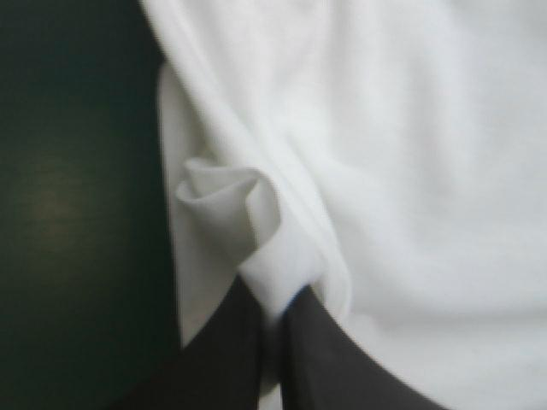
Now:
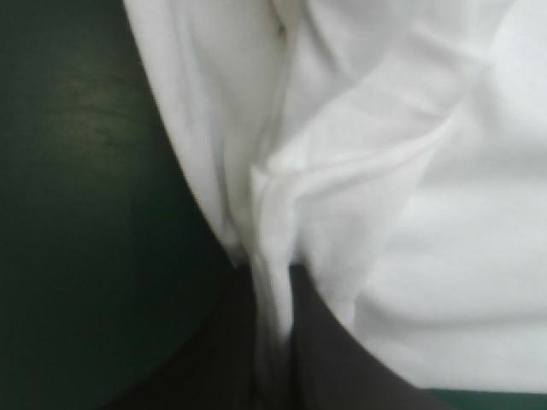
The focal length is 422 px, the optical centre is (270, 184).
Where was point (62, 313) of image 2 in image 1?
out of view
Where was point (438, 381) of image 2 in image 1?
out of view
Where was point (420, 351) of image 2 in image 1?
out of view
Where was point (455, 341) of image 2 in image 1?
out of view
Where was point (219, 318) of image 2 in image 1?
on the gripper
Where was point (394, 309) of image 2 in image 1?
out of view
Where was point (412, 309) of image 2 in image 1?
out of view
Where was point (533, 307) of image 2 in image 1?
out of view
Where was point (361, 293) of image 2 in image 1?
out of view
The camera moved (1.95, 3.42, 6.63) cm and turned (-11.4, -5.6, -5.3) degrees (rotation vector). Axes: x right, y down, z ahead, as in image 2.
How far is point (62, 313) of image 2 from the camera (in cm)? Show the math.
Same point in image 1: out of view, so can't triangulate
Depth by eye ≈ 12.6 cm
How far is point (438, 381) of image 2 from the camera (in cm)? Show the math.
Same point in image 1: out of view, so can't triangulate
Depth by eye ≈ 12.3 cm
